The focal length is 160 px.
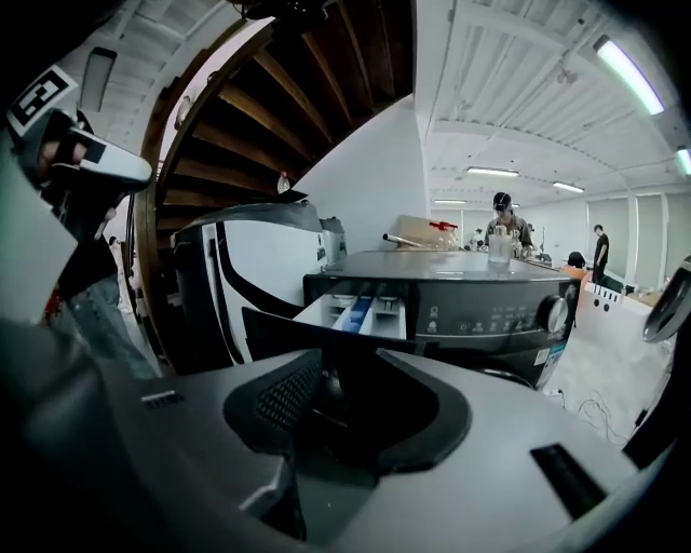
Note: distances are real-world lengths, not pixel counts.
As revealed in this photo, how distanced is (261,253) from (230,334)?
33.4cm

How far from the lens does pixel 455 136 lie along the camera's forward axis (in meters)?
1.782

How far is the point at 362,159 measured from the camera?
1.485m

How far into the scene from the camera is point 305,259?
1.846ft

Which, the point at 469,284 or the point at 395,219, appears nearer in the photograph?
the point at 469,284

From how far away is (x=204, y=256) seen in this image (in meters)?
0.471

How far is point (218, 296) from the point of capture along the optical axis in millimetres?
488

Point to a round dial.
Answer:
(554,314)

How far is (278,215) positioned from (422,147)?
1.794 m

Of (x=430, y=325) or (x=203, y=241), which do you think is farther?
(x=203, y=241)

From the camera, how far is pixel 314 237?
0.643 meters

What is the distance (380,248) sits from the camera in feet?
5.557

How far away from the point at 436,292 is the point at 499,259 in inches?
12.45

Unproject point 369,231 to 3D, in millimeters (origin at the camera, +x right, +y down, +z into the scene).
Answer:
(235, -417, 1679)

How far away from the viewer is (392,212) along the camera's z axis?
62.38 inches

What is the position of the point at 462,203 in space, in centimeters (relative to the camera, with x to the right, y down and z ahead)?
(423.4, -249.2, 502.8)

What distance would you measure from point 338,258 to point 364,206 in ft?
2.268

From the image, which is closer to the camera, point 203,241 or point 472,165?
point 203,241
